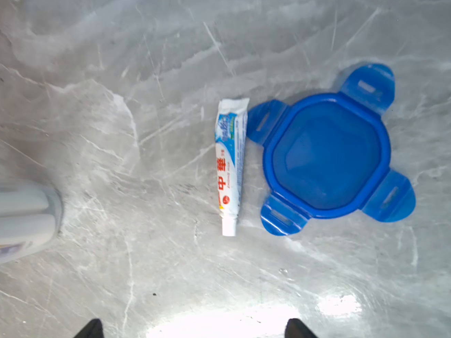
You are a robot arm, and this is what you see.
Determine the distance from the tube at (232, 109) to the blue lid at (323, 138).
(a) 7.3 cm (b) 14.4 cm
a
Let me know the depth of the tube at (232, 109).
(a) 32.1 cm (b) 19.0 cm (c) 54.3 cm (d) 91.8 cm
b
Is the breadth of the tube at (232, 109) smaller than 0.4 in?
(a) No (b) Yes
a
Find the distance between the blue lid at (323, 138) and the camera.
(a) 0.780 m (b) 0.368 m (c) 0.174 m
c
